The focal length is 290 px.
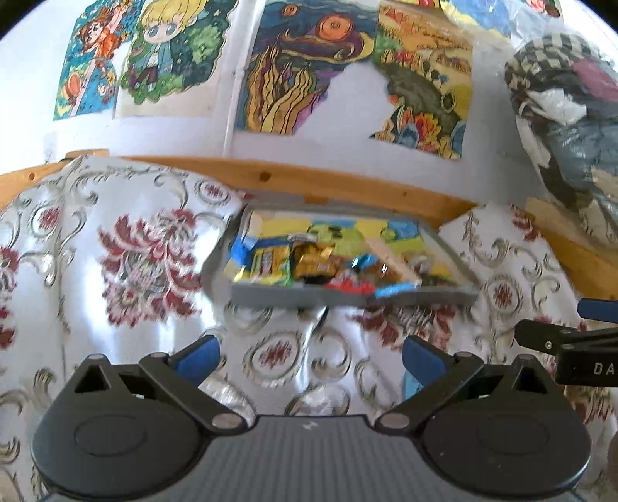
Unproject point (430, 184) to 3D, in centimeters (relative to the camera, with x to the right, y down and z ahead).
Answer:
(28.5, -19.9, 62.2)

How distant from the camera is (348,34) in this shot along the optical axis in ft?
1.56

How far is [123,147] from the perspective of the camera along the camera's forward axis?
52.5cm

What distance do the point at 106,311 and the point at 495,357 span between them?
48.0cm

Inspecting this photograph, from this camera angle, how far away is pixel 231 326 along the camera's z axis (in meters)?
0.33

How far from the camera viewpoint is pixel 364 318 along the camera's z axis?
0.34 m

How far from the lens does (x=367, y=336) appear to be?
12.63 inches

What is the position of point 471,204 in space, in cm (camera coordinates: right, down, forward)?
(36.7, -14.6, 57.2)

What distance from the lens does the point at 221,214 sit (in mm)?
426

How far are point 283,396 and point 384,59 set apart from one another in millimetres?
663

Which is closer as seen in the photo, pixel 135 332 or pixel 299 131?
pixel 135 332

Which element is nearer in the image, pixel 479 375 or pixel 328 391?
pixel 479 375

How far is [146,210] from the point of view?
34.7cm

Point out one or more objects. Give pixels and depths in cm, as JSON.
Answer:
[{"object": "wooden rail", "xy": [309, 182], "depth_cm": 53.9}, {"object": "grey tray", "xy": [348, 295], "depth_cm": 34.0}, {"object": "floral cloth", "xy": [128, 270], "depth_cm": 29.1}]

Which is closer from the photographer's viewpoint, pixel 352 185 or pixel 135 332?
pixel 135 332

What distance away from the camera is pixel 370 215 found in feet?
1.85

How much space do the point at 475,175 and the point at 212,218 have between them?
625mm

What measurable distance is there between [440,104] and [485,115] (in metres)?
0.14
